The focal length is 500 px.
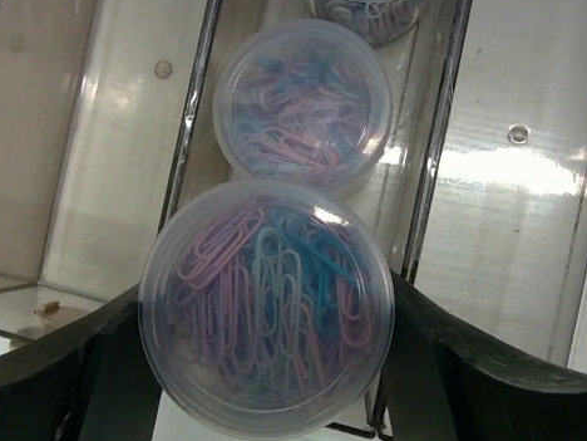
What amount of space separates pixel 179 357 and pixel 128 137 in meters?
0.138

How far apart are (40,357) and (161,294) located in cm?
3.5

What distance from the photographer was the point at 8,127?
0.618ft

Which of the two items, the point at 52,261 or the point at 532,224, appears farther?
the point at 52,261

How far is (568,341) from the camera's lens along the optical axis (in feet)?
0.657

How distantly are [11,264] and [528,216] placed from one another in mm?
216

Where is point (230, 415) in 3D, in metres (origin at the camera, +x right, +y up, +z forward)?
(-0.015, -0.045, 0.116)

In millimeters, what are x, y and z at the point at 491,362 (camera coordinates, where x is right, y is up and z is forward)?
(31, -22, 78)

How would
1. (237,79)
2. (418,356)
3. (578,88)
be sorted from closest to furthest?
(418,356)
(237,79)
(578,88)

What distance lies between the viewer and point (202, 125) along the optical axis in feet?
0.557

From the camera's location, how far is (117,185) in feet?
0.738

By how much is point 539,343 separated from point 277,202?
145mm

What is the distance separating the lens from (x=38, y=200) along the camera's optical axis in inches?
8.46

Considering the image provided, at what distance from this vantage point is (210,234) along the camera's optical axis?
0.117 metres

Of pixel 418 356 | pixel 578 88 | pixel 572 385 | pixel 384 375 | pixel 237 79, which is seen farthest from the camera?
pixel 578 88

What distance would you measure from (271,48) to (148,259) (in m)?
0.093

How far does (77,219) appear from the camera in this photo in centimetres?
22.6

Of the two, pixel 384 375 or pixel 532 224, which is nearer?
pixel 384 375

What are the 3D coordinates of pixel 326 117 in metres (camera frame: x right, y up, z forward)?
(0.011, 0.035, 0.170)

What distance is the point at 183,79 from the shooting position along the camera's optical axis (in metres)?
0.226

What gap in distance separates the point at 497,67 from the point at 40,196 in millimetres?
203

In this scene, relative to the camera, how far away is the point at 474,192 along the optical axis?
20.5 centimetres

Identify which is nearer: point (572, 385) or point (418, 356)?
point (572, 385)
